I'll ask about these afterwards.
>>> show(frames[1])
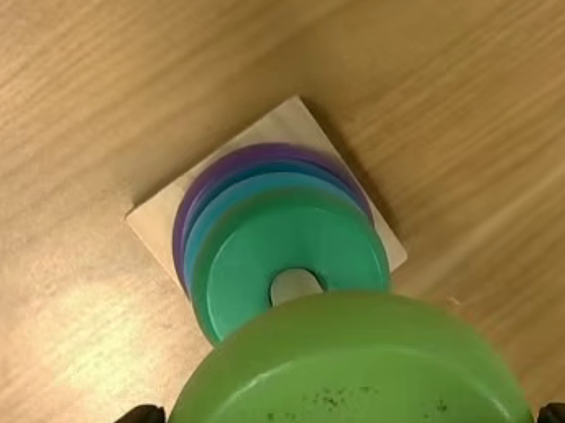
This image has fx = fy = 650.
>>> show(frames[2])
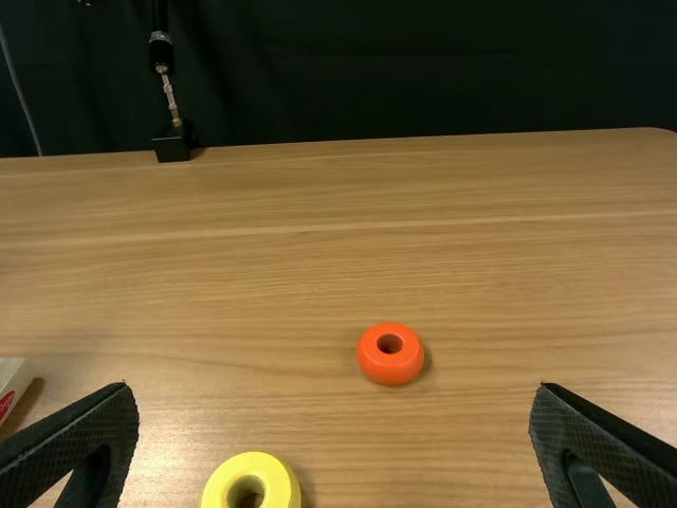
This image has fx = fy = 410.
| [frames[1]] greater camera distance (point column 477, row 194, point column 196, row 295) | point column 477, row 194 |
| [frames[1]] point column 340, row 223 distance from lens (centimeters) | 18 |
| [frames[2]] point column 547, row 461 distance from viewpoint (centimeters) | 9 |
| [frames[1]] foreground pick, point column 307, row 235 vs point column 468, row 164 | point column 307, row 235 |
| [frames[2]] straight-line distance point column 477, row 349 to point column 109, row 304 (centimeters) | 29 |
